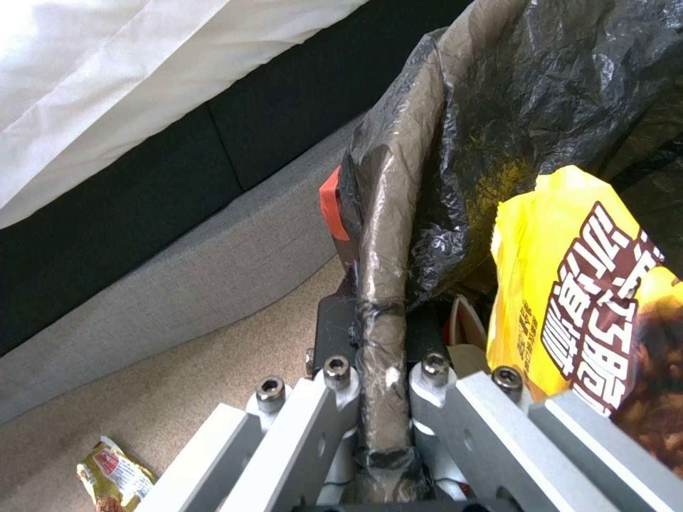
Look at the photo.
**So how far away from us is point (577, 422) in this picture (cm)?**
8 centimetres

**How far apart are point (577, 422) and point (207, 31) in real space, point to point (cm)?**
33 centimetres

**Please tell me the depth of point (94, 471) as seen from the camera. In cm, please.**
46 centimetres

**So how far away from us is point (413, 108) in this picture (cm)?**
11 centimetres

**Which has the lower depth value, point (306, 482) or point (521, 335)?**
Point (306, 482)

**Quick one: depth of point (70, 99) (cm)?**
28 centimetres

